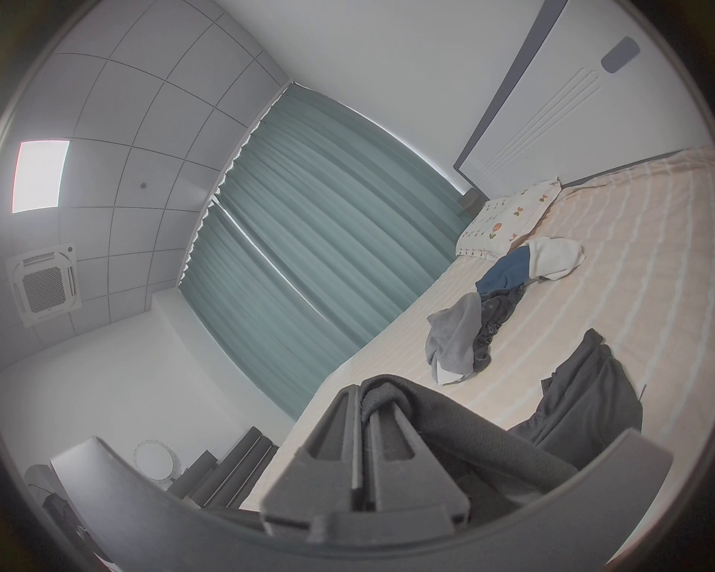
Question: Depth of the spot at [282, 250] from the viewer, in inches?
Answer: 74.0 in from the camera.

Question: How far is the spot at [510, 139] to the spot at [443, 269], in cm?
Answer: It comes to 115.6 cm.

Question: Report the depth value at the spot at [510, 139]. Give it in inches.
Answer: Roughly 21.0 in.

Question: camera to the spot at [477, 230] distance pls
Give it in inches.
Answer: Maybe 36.3 in.

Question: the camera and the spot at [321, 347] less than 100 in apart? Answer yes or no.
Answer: Yes.

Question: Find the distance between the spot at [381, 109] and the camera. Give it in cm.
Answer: Somewhere near 113.4 cm.

